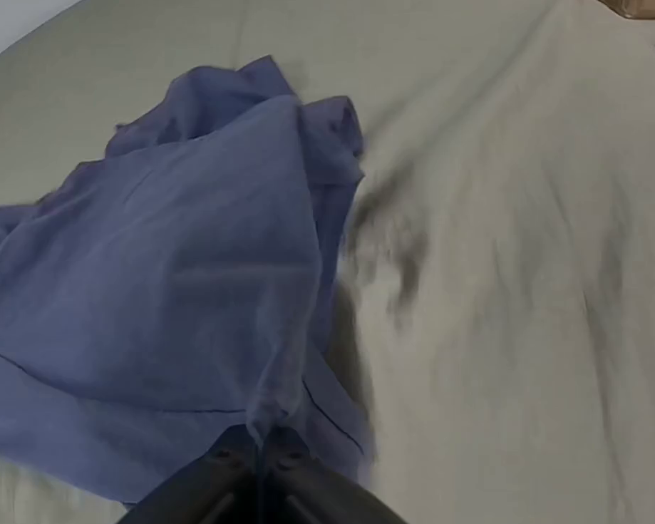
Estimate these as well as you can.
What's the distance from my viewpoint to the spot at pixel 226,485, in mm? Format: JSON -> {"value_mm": 77}
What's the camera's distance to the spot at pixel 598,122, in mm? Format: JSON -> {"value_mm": 227}
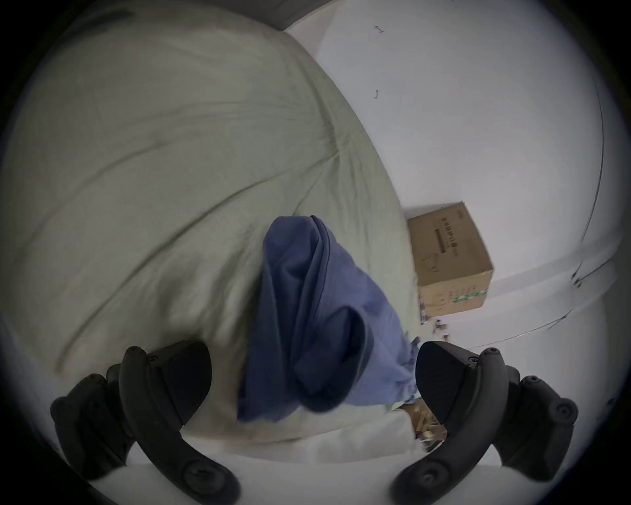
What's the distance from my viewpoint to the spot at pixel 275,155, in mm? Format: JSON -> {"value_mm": 162}
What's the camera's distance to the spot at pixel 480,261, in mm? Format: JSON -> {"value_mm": 802}
